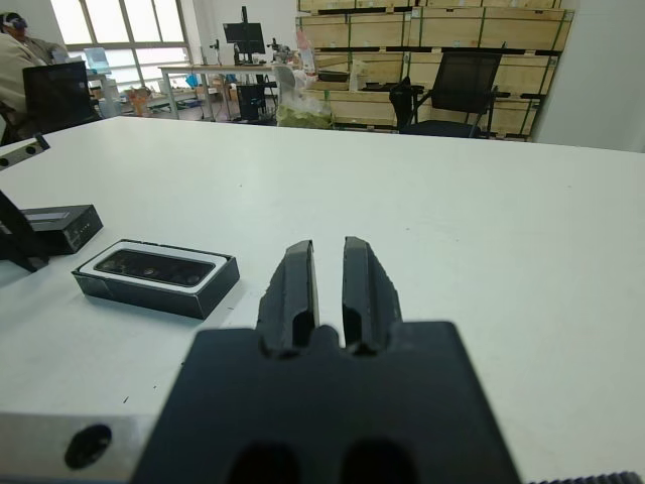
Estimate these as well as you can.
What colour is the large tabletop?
The tabletop is white.
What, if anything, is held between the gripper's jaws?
The gripper isn't holding anything.
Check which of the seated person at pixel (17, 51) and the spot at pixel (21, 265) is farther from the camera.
the seated person at pixel (17, 51)
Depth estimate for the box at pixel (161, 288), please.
197mm
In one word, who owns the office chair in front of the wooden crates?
Unknown
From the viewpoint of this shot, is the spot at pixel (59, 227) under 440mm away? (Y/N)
Y
